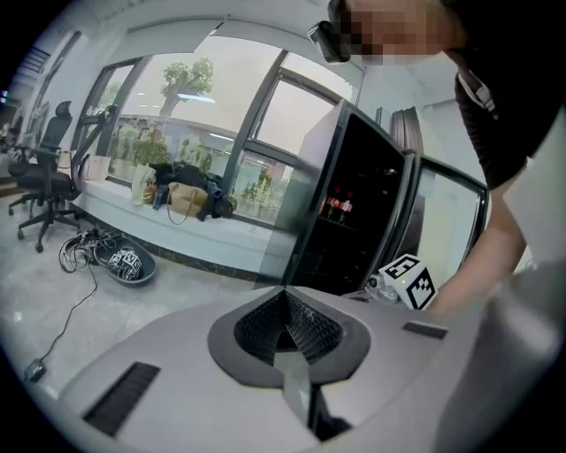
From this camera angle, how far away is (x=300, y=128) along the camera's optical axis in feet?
3.682

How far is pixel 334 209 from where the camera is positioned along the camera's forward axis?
24.14 inches

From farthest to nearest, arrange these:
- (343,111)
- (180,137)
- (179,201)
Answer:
1. (180,137)
2. (179,201)
3. (343,111)

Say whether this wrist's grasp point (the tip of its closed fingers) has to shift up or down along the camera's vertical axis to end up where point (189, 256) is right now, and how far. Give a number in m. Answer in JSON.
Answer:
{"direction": "down", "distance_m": 0.190}

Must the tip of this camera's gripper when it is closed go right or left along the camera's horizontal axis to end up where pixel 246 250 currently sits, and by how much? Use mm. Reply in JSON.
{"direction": "left", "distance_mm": 280}

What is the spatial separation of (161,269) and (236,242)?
60.0 cm

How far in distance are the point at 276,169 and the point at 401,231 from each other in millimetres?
1051

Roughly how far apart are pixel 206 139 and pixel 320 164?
3.707 ft

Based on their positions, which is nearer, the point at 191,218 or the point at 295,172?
the point at 295,172

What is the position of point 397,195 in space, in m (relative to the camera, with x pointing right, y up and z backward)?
(0.453, 0.114, -0.429)

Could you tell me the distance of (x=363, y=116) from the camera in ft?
1.090

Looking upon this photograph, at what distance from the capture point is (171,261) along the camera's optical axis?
85.0 centimetres

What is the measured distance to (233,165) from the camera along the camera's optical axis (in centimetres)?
101.9

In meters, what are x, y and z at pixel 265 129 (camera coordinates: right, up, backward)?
(-0.158, 0.855, -1.058)

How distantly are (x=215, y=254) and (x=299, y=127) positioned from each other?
134.0cm

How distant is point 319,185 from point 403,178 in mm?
391

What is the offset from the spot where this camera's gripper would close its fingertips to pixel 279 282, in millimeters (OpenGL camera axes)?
(-19, -136, -299)

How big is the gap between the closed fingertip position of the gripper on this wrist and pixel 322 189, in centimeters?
30.6

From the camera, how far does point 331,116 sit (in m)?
0.368

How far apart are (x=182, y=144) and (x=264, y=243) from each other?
1.152 metres

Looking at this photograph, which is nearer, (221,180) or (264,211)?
(221,180)

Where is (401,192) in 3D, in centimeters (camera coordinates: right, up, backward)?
(46.8, 12.4, -41.8)

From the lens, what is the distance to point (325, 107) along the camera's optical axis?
1099 mm

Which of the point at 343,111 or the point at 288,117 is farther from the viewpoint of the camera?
the point at 288,117

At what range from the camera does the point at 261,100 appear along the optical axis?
895 mm

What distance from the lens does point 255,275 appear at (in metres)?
1.025

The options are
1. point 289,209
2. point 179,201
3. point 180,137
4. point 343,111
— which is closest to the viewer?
point 343,111
